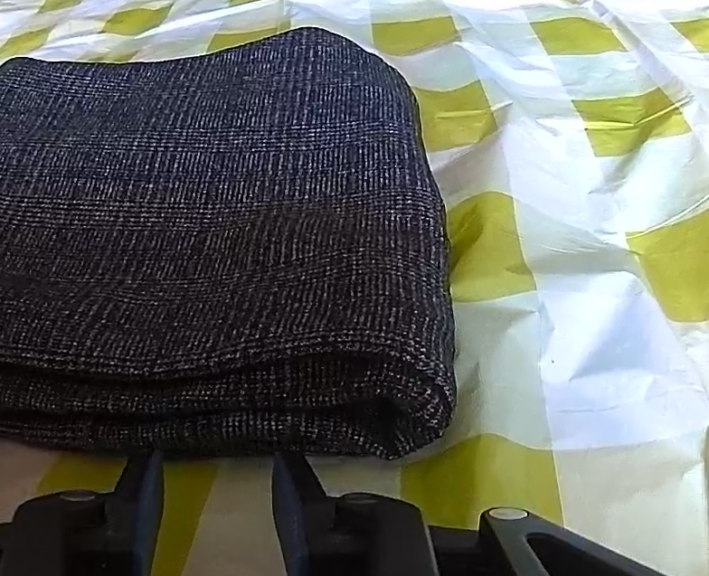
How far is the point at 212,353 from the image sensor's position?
176mm

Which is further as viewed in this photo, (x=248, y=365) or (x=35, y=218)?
(x=35, y=218)

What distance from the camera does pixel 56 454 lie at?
20.2cm

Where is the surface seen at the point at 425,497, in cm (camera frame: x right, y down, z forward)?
(2.2, 6.0, 18.8)

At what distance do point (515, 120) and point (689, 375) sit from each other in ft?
0.519

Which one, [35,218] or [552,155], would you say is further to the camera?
[552,155]

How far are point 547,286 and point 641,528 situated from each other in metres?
0.092

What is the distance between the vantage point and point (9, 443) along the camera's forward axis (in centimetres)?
20.4

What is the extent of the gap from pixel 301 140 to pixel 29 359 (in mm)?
140

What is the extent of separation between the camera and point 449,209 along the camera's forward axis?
269 mm

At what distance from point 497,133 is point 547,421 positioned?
6.11 inches

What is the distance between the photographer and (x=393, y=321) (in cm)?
18.9

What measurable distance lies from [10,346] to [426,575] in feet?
0.510

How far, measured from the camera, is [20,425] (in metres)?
0.195

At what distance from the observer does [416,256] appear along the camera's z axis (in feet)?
0.713

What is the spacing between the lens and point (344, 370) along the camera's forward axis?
0.598ft

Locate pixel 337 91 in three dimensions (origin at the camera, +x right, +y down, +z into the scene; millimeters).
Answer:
(-5, -87, 293)

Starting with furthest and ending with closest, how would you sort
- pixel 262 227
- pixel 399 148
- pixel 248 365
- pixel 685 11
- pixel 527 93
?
pixel 685 11 → pixel 527 93 → pixel 399 148 → pixel 262 227 → pixel 248 365

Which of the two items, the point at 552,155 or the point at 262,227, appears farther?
the point at 552,155

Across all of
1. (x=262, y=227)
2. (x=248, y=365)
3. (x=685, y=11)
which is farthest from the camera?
(x=685, y=11)

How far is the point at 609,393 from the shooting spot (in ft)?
0.674

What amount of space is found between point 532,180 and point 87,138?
0.637 feet

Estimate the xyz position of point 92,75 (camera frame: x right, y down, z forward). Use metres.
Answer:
(-0.126, -0.107, 0.304)
